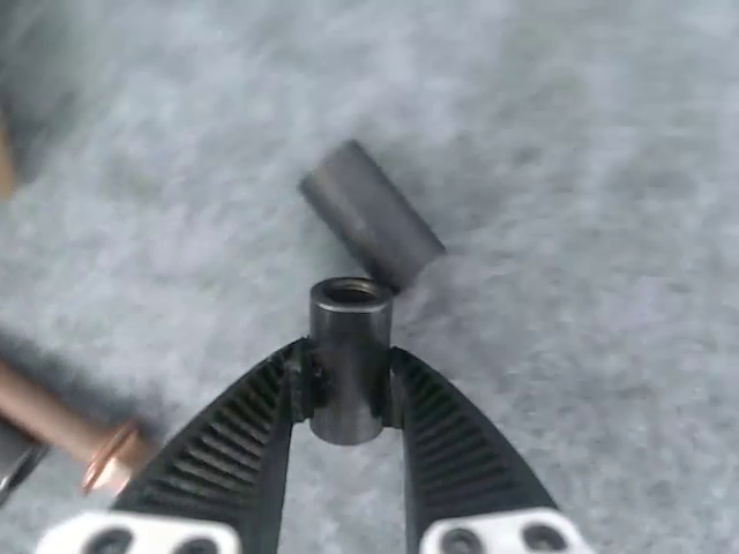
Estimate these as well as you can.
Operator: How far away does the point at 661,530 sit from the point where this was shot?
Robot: 5.7 inches
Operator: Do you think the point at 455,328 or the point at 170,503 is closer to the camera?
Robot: The point at 170,503
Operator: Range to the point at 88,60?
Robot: 5.0 inches
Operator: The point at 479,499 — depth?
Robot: 3.2 inches
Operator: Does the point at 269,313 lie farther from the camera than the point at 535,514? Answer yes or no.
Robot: Yes
